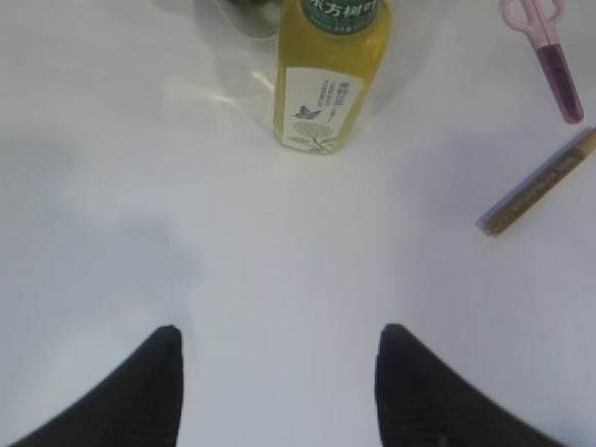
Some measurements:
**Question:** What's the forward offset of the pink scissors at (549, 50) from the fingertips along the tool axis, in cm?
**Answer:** 33.0 cm

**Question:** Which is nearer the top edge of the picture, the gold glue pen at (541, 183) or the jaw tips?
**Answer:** the gold glue pen at (541, 183)

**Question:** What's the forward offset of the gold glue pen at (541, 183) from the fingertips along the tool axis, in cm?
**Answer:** 26.5 cm

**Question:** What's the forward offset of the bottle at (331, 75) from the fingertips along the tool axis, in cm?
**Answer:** 17.8 cm

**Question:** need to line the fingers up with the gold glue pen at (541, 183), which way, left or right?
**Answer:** right

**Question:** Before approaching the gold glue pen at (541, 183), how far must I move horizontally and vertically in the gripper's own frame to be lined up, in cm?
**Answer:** right 19.9 cm, then down 3.1 cm

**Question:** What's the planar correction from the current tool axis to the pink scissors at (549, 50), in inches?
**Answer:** right 8.6 in, then up 2.4 in

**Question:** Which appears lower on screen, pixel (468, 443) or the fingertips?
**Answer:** pixel (468, 443)

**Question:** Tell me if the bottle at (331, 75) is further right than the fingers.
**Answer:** yes

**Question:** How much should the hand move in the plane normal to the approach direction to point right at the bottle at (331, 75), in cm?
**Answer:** right 2.9 cm, then up 5.3 cm

